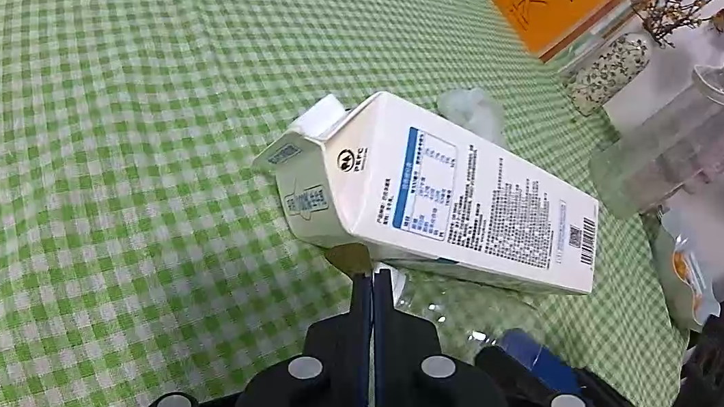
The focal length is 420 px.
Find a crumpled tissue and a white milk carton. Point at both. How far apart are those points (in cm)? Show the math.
Crumpled tissue: pixel (467, 106), depth ≈ 36.3 cm
White milk carton: pixel (436, 192), depth ≈ 19.6 cm
Difference in the image plane ≈ 9.1 cm
Depth difference = 36.3 - 19.6 = 16.7 cm
Straight-line distance = sqrt(difference in the image plane^2 + depth difference^2) = sqrt(9.1^2 + 16.7^2) = 19.0 cm
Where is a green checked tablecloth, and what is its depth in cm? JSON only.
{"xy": [67, 104], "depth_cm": 19.0}
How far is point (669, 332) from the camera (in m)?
0.43
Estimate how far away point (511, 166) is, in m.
0.23
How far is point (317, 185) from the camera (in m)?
0.20
